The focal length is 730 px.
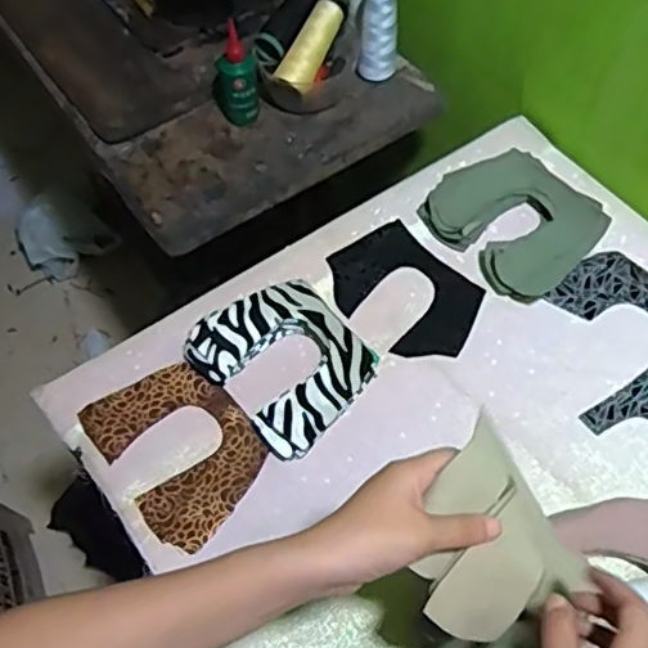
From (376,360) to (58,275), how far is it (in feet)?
3.69

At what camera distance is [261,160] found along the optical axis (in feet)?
2.79

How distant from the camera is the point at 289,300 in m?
0.71

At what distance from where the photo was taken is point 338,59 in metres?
0.89

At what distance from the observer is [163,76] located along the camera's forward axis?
34.55 inches

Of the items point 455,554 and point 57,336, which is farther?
point 57,336

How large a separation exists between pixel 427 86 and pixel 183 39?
0.987 ft

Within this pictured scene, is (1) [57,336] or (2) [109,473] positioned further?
(1) [57,336]

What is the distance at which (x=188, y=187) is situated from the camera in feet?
2.73

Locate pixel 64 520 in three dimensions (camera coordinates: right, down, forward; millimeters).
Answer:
(-472, 357, 1290)

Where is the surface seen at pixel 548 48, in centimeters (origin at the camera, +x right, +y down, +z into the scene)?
(23.0, -28.1, 78.7)

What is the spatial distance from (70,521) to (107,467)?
0.73 metres

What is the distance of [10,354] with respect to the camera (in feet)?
5.10

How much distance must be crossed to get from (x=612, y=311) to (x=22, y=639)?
59.2 cm

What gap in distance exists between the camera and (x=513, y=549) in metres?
0.43

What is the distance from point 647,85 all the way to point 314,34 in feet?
1.17

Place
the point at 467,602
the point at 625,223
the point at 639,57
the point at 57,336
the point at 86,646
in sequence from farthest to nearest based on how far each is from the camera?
the point at 57,336 > the point at 625,223 > the point at 639,57 > the point at 467,602 > the point at 86,646

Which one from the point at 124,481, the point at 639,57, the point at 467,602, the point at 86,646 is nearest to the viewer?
the point at 86,646

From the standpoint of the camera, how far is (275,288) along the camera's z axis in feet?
2.33

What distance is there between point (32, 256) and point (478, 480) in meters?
1.37

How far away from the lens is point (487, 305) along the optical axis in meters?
0.73

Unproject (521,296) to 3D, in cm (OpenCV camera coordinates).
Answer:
(19.3, -2.6, 72.7)

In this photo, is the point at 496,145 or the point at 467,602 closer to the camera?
the point at 467,602
